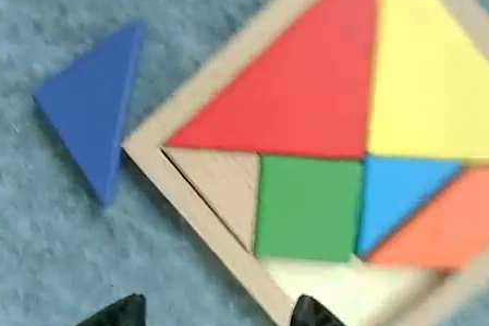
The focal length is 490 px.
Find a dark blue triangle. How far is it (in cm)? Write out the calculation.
Location: (94, 103)
Opposite edges: (34, 97), (126, 114)
Span in pixels = sqrt((126 - 34)^2 + (114 - 97)^2) = 94 px
Real span: about 3.3 cm
Distance = focal length * real span / span in pixels = 490 * 3.3 / 94 = 17.2 cm
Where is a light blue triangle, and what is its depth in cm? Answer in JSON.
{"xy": [399, 190], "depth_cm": 17.1}
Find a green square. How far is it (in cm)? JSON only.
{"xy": [307, 205], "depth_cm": 17.2}
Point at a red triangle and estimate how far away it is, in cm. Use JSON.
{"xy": [307, 85], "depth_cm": 16.8}
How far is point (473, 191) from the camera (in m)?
0.171
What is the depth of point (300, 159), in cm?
17.1
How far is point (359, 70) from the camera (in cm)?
16.6
